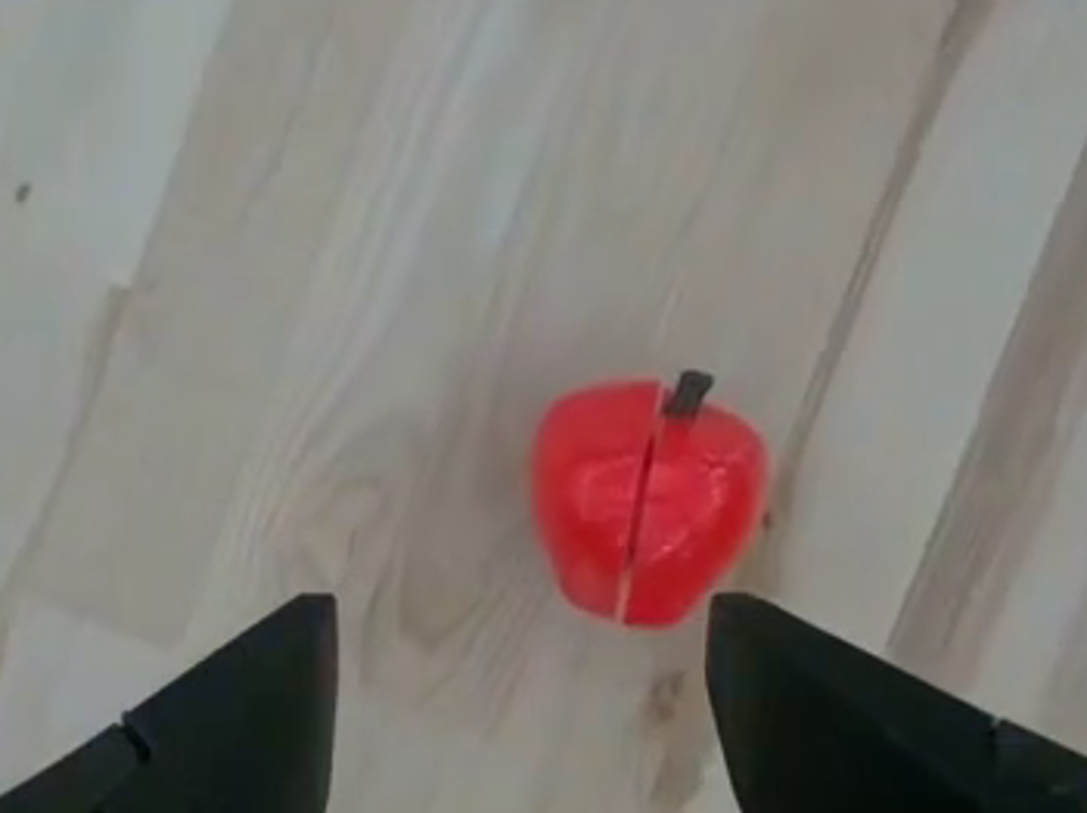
(1) Tell me how far into the scene the red fruit seen at (650, 467) sits, measured from the camera. I need it in m.
Solution: About 0.229 metres
(2) Tell me how wide the red fruit seen at (650, 467) is. I need it in m.
Solution: About 0.054 metres
